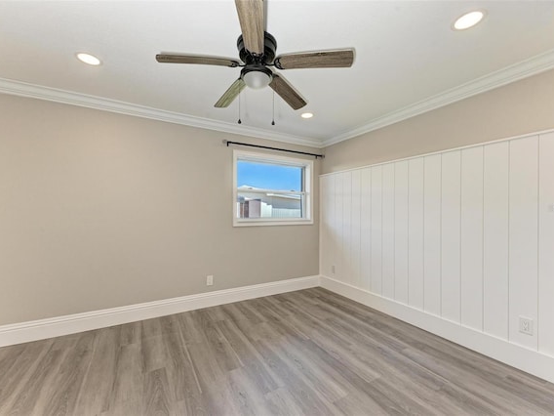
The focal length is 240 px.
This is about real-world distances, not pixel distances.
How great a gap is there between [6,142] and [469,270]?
477 centimetres

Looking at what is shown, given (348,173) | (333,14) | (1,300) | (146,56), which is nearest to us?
(333,14)

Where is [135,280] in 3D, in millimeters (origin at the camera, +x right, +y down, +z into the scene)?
(-1736, 888, 2905)

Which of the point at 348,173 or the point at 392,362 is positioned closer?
the point at 392,362

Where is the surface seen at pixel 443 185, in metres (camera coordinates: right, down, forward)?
(1.80, -0.25, 2.66)

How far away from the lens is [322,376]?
1961 millimetres

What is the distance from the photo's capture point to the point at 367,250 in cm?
350

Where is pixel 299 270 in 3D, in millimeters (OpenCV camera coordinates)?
(389, 1077, 4140)

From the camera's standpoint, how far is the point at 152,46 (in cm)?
184

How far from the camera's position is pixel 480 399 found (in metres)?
1.74

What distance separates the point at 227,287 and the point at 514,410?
2957 millimetres

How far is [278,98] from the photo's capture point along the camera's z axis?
2675mm

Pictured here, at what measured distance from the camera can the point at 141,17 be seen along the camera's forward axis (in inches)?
61.2

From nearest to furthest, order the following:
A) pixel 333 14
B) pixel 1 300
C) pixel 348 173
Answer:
pixel 333 14, pixel 1 300, pixel 348 173

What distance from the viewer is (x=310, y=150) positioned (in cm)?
430

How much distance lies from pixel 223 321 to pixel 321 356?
124cm

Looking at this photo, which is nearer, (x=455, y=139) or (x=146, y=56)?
(x=146, y=56)

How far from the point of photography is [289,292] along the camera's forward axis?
395 cm

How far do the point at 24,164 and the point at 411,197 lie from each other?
4255 millimetres

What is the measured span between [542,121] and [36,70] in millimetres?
4411

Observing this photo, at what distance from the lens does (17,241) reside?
2367mm

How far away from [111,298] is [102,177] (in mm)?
1414

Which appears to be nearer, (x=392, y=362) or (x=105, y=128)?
(x=392, y=362)
